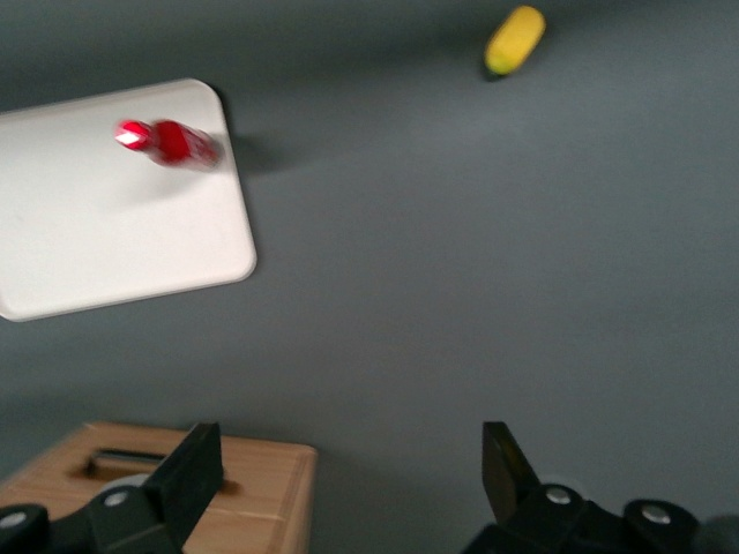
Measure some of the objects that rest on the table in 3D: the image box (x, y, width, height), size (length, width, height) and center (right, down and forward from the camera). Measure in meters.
- yellow corn: [485, 6, 61, 70]; [0.079, 0.046, 0.055]; [0.171, -0.283, 0.538] m

